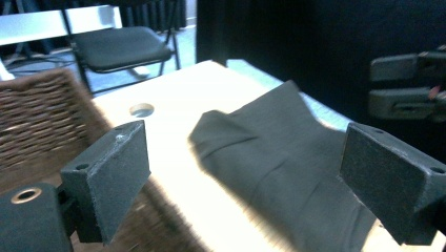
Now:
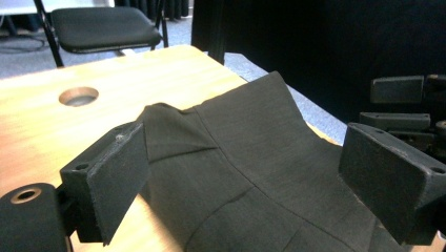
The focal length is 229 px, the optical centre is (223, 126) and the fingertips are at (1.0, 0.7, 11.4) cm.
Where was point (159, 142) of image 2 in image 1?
[218, 136]
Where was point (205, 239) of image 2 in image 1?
[263, 191]
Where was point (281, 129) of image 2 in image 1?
[299, 122]
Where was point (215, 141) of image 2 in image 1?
[256, 132]
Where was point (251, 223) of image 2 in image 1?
[290, 180]
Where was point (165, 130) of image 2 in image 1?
[221, 128]
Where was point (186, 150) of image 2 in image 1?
[239, 140]
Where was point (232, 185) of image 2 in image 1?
[273, 160]
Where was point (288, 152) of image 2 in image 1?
[306, 137]
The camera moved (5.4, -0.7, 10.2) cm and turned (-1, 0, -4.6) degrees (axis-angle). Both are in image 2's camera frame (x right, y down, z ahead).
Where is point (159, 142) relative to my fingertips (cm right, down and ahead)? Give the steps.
Same point in image 1: (218, 136)
Lens distortion: small
Without the rotation = (218, 136) rotated by (1, 0, 4.6) degrees = (217, 132)
Disparity in x = 217 - 159 = 58 px
Pixels from centre = 217 - 223 = -6 px
Depth = (focal length * move right - pixels from centre * move ahead) / disparity = (229 * 5.4 - (-6) * 10.2) / 58 = (1236.6 - (-61.2)) / 58 = 1297.8 / 58 = 22.4 cm
Right of the camera = (x - centre x) * depth / focal length = (159 - 223) * 22.4 / 229 = -6.3 cm
Down from the camera = (y - centre y) * depth / focal length = (142 - 126) * 22.4 / 229 = 1.6 cm
Offset = (right, down, depth) - fingertips = (-6.3, 1.6, 22.4) - (1.0, 0.7, 11.4) = (-7.3, 0.9, 11.0) cm
Between the fingers? no
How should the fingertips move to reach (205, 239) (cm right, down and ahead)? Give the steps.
Same point in image 1: (263, 191)
Lens distortion: small
Without the rotation = (263, 191) rotated by (1, 0, 4.6) degrees = (258, 190)
Disparity in x = 258 - 205 = 53 px
Pixels from centre = 258 - 223 = 35 px
Depth = (focal length * move right - pixels from centre * move ahead) / disparity = (229 * 5.4 - 35 * 10.2) / 53 = (1236.6 - 357) / 53 = 879.6 / 53 = 16.6 cm
Right of the camera: about -1.3 cm
Down from the camera: about 8.3 cm
Offset = (right, down, depth) - fingertips = (-1.3, 8.3, 16.6) - (1.0, 0.7, 11.4) = (-2.3, 7.6, 5.2) cm
Between the fingers? no
